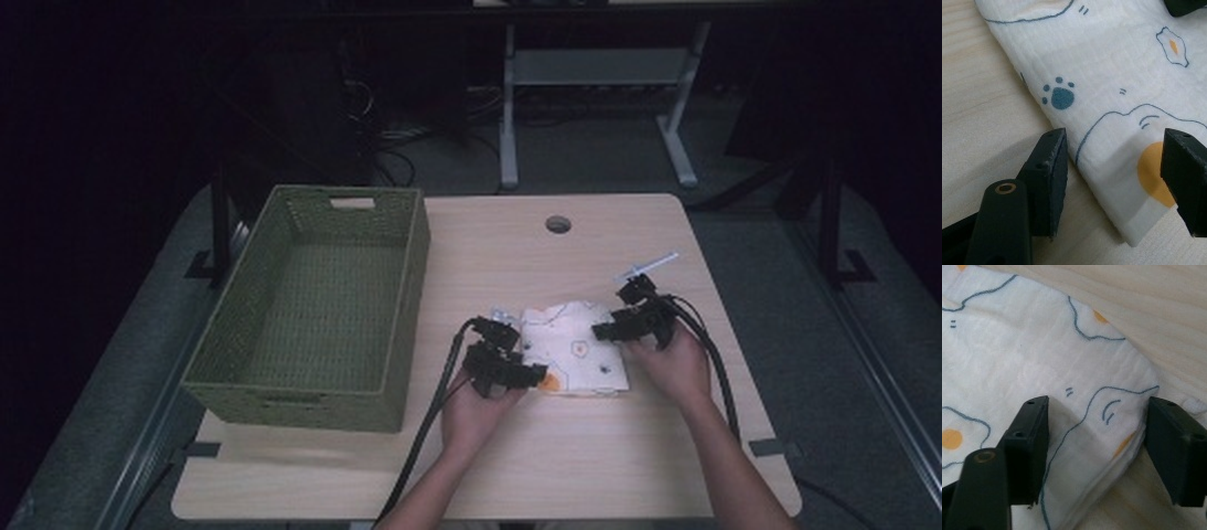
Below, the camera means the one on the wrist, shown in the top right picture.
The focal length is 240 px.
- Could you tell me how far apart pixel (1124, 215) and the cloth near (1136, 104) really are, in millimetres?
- 47 millimeters
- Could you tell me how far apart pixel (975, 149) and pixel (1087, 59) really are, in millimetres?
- 63 millimeters
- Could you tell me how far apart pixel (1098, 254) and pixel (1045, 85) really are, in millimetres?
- 75 millimeters
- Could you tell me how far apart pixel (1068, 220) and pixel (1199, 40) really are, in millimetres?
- 134 millimeters
